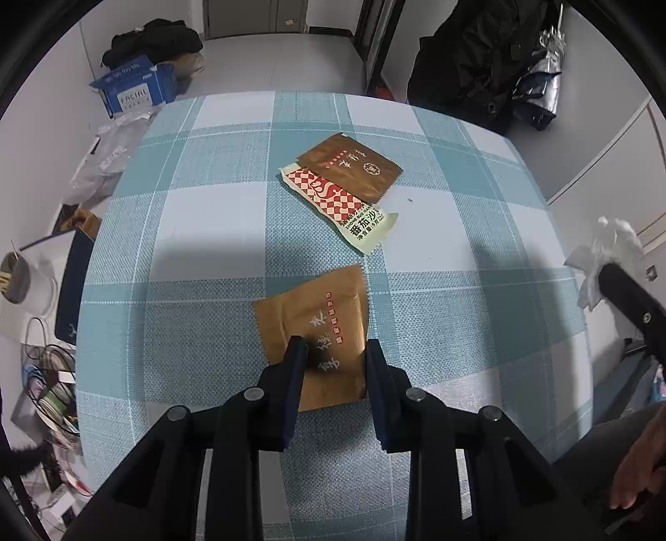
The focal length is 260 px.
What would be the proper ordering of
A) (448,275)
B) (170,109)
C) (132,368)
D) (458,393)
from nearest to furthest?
1. (132,368)
2. (458,393)
3. (448,275)
4. (170,109)

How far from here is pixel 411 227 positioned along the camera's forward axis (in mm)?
171

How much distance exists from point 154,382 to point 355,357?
111 millimetres

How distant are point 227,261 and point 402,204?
12.7 centimetres

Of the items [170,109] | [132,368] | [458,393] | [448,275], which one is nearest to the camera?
[132,368]

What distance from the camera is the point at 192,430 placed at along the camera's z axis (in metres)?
0.06

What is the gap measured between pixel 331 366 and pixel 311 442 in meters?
0.05

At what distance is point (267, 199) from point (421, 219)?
0.11 meters

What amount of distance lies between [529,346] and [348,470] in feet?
0.53

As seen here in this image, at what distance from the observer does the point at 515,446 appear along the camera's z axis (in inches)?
1.91

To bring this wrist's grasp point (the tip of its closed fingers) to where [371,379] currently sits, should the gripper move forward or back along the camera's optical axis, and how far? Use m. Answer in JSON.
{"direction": "back", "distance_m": 0.036}

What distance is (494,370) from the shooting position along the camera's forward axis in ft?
0.47

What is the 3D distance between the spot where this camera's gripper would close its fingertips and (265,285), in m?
0.05

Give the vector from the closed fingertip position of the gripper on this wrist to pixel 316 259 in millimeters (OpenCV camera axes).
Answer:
(-9, -49, 20)

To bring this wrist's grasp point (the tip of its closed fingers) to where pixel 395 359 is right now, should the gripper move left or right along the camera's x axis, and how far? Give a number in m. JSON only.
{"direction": "right", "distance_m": 0.036}

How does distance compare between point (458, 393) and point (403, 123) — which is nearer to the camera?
point (458, 393)

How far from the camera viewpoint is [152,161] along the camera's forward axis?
0.16m

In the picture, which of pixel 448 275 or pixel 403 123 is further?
pixel 403 123

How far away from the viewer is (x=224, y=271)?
13.9cm

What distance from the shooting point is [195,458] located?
5.7 cm

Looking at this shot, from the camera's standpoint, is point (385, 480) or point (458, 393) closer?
point (385, 480)

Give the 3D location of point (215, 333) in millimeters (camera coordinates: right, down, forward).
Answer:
(-63, 27, 127)

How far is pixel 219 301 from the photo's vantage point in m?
0.13

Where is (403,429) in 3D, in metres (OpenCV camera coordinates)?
(0.022, 0.045, 0.068)

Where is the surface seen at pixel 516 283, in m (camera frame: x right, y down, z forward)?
(0.151, -0.001, 0.171)

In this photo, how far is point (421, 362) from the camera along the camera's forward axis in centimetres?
14.0

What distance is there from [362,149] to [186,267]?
0.15 meters
